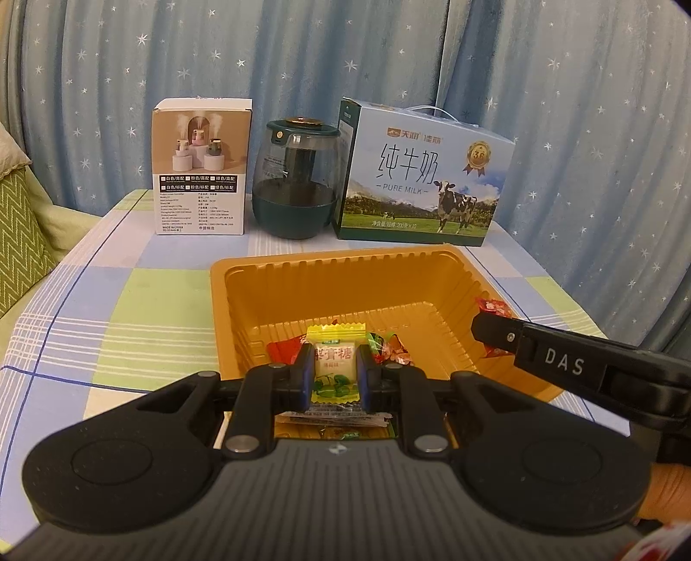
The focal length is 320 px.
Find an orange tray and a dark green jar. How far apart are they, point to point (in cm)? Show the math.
Orange tray: at (418, 293), depth ≈ 36.5 cm
Dark green jar: at (296, 170), depth ≈ 40.8 cm
Gap in the image plane ≈ 21.7 cm
Depth gap = 40.8 - 36.5 = 4.3 cm
Distance = √(gap in the image plane² + depth gap²) = √(21.7² + 4.3²) = 22.1 cm
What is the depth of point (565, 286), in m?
0.793
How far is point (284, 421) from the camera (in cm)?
22.0
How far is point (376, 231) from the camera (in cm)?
48.9
